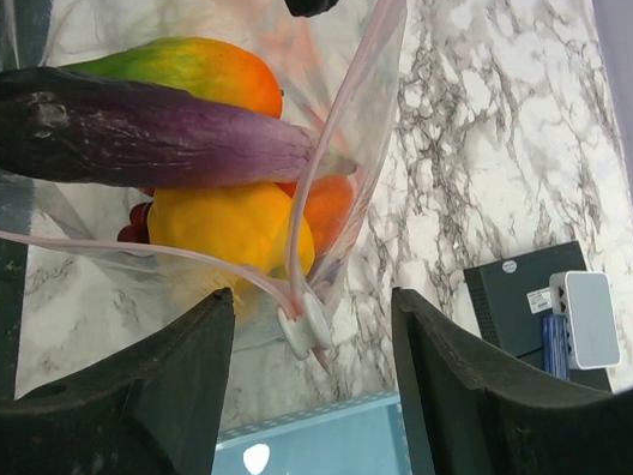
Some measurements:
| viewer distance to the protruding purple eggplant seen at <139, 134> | 17.7 centimetres. |
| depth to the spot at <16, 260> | 35.9 centimetres. |
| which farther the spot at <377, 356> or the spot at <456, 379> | The spot at <377, 356>. |
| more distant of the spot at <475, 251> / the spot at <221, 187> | The spot at <475, 251>. |
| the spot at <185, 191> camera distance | 21.6 centimetres. |
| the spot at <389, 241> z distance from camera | 47.8 centimetres. |
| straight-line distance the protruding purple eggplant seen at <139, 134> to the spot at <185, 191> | 4.3 centimetres. |
